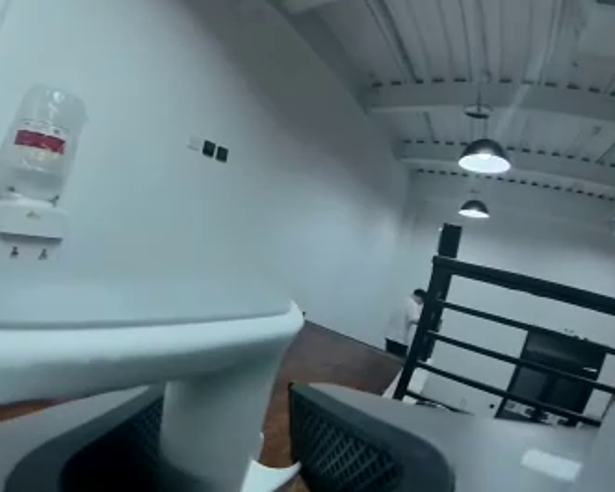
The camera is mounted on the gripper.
[request] At what distance from the camera does the spot at pixel (285, 43) appear?
[reply] 2.08 m
[request] What's the distance from my viewpoint to the spot at pixel (64, 220)?
[reply] 0.79 m
[request] Please report the distance between the lens and the spot at pixel (389, 127).
[reply] 4.55 m
[request] Check: the spot at pixel (396, 179) nearer than 11 m to camera? Write 1 for yes and 0 for no.
[reply] 1
